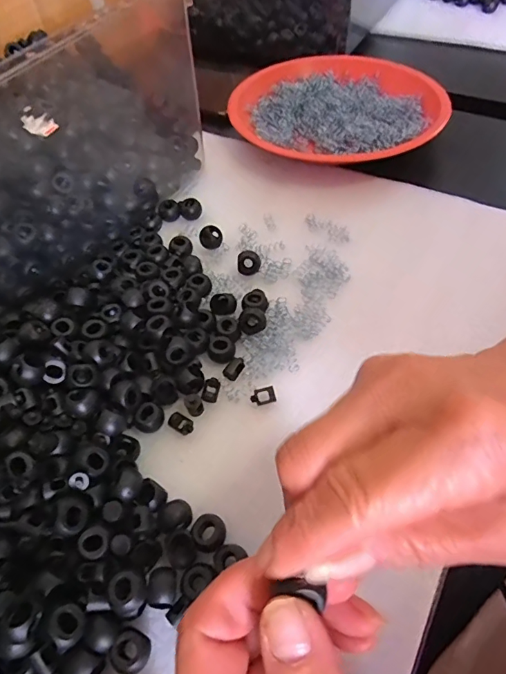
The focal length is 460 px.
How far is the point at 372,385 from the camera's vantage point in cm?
14.7

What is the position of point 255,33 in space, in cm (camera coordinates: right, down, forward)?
(0.3, -35.7, 53.5)

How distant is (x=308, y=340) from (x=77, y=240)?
0.603 feet

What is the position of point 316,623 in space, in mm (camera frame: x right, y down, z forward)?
(19, 87, 139)

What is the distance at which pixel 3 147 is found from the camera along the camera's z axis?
0.311m

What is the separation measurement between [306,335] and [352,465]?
0.549 ft

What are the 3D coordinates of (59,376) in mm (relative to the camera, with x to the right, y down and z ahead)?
(-109, 22, 257)

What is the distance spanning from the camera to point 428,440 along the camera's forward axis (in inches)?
4.94

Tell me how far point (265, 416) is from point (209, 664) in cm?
13.9

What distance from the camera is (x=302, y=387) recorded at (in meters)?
0.276

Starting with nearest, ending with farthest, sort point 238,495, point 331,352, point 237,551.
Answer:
point 237,551 < point 238,495 < point 331,352

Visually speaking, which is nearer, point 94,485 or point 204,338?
point 94,485

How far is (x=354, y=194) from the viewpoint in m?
0.371

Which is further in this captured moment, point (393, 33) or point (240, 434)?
point (393, 33)

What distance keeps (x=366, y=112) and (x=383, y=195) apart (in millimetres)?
107

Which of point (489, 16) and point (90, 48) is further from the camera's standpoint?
point (489, 16)

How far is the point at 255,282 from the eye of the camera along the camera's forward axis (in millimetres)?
325

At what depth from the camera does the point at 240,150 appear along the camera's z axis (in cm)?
42.0

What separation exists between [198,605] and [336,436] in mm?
74

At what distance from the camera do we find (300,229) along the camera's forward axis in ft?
1.157

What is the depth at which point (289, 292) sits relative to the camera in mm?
316

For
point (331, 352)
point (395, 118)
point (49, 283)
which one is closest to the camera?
point (331, 352)

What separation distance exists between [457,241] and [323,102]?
0.653ft
